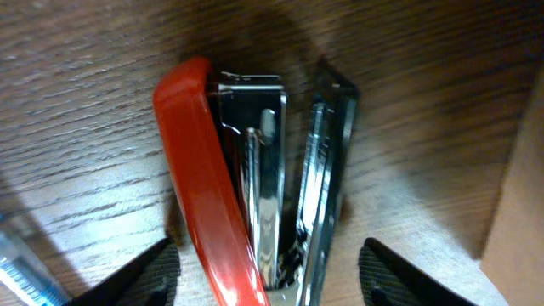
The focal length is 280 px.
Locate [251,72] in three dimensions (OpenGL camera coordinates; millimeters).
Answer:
(-5, 20, -67)

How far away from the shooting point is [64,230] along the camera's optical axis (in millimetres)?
92

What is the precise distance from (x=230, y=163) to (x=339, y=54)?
0.121ft

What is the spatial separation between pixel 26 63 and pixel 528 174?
0.14m

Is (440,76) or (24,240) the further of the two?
(24,240)

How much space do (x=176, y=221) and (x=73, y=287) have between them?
0.06m

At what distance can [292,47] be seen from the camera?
0.212 ft

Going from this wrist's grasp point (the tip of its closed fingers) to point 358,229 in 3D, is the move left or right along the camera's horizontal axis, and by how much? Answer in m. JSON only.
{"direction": "right", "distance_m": 0.033}

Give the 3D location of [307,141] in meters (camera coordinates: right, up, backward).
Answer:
(0.010, 0.003, -0.077)

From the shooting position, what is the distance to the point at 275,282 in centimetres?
8.5

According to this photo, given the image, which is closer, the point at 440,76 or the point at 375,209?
the point at 440,76

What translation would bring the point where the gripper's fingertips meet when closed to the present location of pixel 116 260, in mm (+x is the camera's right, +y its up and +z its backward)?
(-57, -6, -6)

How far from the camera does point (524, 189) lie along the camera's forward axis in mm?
84

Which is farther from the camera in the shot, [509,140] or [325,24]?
[509,140]

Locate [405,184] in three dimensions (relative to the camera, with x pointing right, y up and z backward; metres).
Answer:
(0.044, -0.010, -0.091)

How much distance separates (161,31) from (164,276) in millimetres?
68

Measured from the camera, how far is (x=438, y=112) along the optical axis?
77 mm

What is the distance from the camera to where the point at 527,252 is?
0.09 m

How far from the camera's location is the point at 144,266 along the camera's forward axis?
72mm

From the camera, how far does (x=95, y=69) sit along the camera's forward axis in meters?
0.07

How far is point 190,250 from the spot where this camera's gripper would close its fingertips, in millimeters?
30

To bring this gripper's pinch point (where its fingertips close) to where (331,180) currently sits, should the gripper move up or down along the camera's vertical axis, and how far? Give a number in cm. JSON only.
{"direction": "up", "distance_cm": 2.7}

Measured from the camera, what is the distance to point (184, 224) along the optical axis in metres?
0.09

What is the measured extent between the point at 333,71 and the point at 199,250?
55 millimetres

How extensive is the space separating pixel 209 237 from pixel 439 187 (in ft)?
0.26
